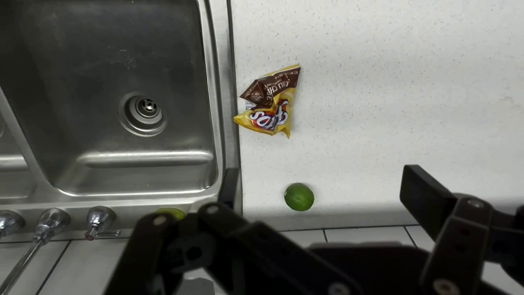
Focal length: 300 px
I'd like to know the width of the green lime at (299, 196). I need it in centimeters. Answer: 6.7 cm.
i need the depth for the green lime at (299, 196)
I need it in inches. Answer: 25.3 in.
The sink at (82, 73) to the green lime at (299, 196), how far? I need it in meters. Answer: 0.535 m.
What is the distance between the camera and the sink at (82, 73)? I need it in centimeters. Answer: 63.9 cm.
